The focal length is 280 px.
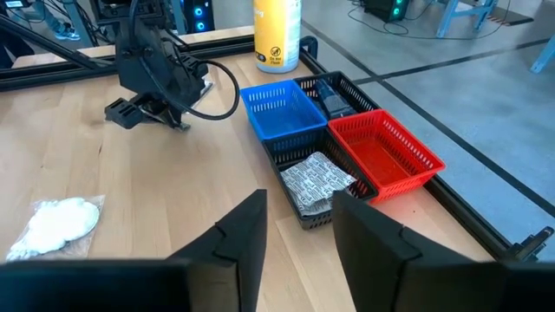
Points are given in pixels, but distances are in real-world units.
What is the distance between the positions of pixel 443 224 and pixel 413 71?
2.358 m

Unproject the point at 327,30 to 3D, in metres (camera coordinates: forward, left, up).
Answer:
(3.058, -0.568, 1.364)

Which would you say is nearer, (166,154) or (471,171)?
(166,154)

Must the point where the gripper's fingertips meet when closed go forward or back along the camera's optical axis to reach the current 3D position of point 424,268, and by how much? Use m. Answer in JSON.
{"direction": "back", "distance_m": 0.055}

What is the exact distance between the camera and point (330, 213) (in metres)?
0.365

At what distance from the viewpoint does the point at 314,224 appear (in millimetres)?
375

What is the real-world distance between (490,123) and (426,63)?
0.868m

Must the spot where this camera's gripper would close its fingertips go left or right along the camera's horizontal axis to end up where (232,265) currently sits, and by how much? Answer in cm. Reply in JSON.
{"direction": "left", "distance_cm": 1.9}

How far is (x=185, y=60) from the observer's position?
1.599 ft

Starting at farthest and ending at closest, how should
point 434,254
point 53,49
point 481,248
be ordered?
1. point 53,49
2. point 481,248
3. point 434,254

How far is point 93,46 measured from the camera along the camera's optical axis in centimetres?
171.1

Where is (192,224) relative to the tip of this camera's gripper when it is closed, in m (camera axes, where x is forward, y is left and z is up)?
(0.279, 0.126, -0.077)

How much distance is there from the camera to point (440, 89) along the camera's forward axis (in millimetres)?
2180

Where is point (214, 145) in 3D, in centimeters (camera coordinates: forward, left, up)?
(50.6, 10.9, 1.9)

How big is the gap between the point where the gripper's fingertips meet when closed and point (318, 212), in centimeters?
26.2

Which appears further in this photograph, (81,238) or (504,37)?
(504,37)

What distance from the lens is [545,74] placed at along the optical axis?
2.340m

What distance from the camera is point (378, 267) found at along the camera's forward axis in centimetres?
6.9

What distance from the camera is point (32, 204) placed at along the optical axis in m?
0.412

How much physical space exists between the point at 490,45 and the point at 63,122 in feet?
11.632

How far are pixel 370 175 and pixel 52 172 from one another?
50.0 cm

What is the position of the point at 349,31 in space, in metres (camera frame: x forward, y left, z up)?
(3.029, -0.807, 1.343)

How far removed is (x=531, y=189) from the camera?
1.471m

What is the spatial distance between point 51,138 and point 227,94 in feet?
1.130

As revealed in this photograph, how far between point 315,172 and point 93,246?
12.51 inches

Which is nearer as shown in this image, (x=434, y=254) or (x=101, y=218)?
(x=434, y=254)

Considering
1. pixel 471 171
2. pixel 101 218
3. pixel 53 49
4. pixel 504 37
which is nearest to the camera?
pixel 101 218
